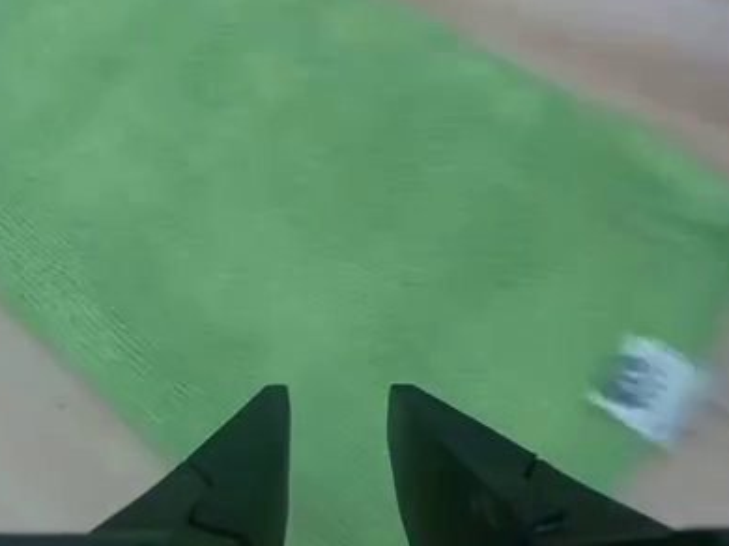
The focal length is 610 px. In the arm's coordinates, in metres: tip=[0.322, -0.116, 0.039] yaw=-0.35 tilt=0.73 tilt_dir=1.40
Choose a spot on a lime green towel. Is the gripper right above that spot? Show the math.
Lime green towel: pixel (264, 189)
Going straight down, the gripper lands at: (350, 443)
Gap right in the image: about -0.024 m
Gap up in the image: about 0.077 m
Image right, in the arm's axes = (cos(yaw), sin(yaw)) = (cos(-0.35), sin(-0.35)) = (0.939, -0.343)
Image up, in the arm's axes = (-sin(yaw), cos(yaw)) = (0.343, 0.939)
Move = gap right * image right + gap up * image up = -0.024 * (0.939, -0.343) + 0.077 * (0.343, 0.939) = (0.004, 0.081) m
Target = tip + move = (0.322, -0.116) + (0.004, 0.081) = (0.326, -0.035) m
Distance to move = sqrt(0.004^2 + 0.081^2) = 0.081 m
Lined up (within 0.02 m)? 0.081 >= 0.02, so no
